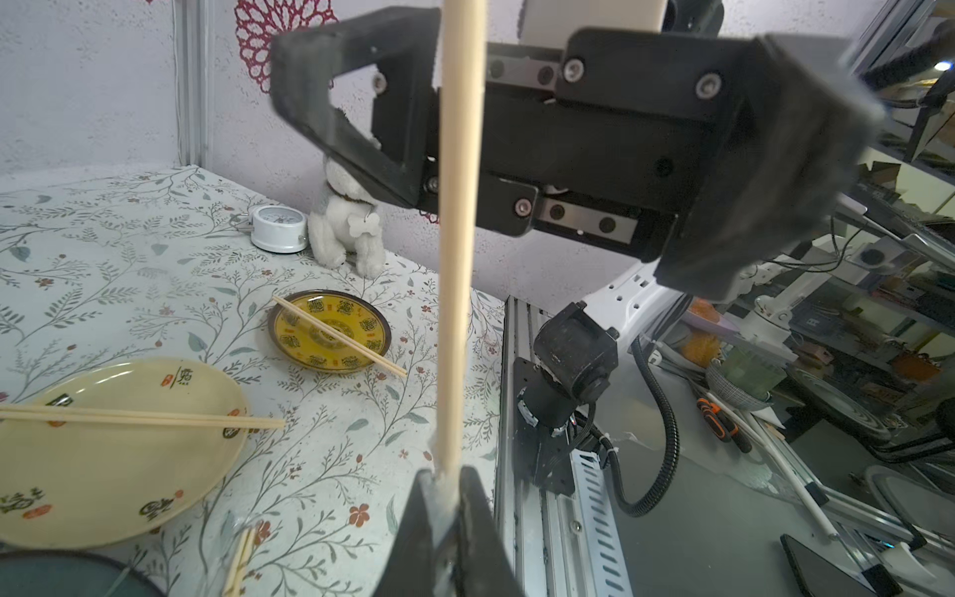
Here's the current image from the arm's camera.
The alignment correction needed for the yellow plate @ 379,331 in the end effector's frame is 107 millimetres left and 169 millimetres down.
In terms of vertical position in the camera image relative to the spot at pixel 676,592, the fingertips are further up.
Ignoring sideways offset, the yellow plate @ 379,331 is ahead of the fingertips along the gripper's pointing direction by 339 millimetres.
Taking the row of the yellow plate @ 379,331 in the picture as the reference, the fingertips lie below it.
